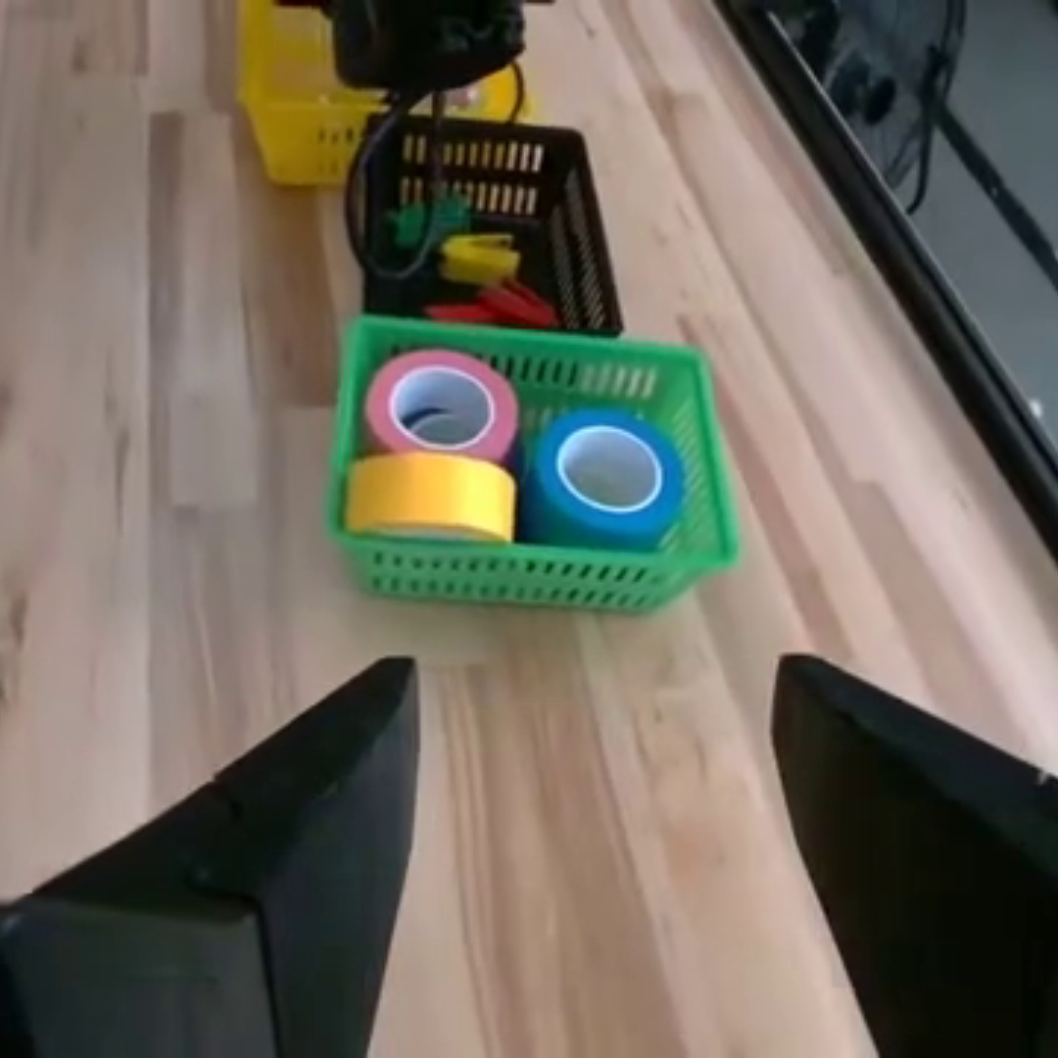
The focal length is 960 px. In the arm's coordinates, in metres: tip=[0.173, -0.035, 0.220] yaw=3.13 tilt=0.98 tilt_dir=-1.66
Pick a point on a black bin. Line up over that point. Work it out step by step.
Black bin: at (501, 251)
Going straight down, the gripper lands at: (457, 1021)
Gap right in the picture ~ 0.006 m
Gap up in the picture ~ 0.348 m
Picture right, in the arm's axes = (cos(yaw), sin(yaw)) = (cos(3.13), sin(3.13)) = (-1.000, 0.012)
Picture up, in the arm's axes = (-sin(yaw), cos(yaw)) = (-0.012, -1.000)
Move = gap right * picture right + gap up * picture up = 0.006 * (-1.000, 0.012) + 0.348 * (-0.012, -1.000) = (-0.010, -0.348) m
Goal = tip + move = (0.173, -0.035) + (-0.010, -0.348) = (0.163, -0.383) m
Distance to move = sqrt((-0.010)**2 + (-0.348)**2) = 0.348 m
Lined up before moving (within 0.02 m)? 0.348 >= 0.02, so no
